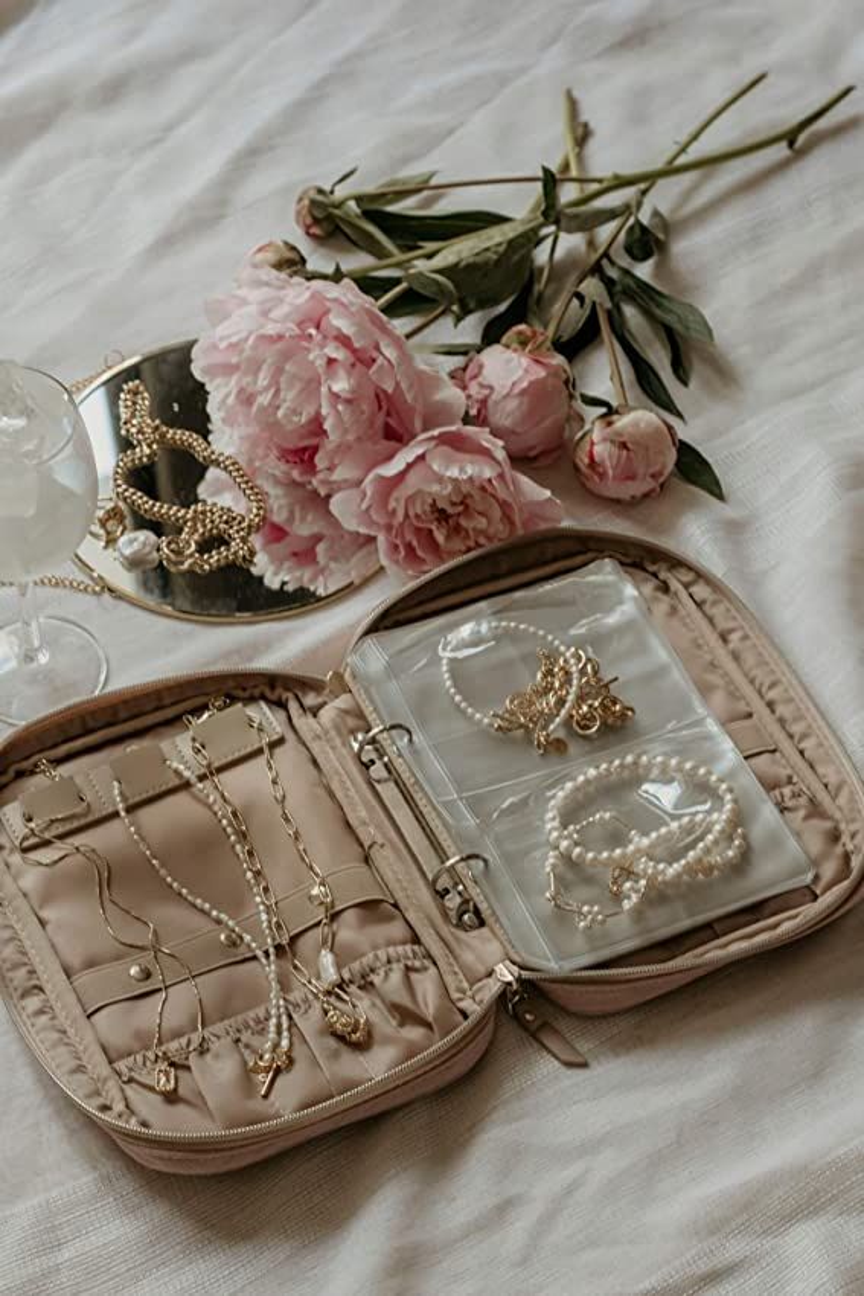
Need to know how long the pearl bracelet located at <642, 850> is before moving on.
About 7.2 cm.

Which has the larger depth value, the round mirror tray or the pearl bracelet located at <642, 850>?
The round mirror tray.

Tell me the width of the gold chain necklace located at <322, 894> in the real world.
About 2.3 cm.

Can you estimate how wide the clear plastic pouch located at <524, 779> actually is?
About 11.1 cm.

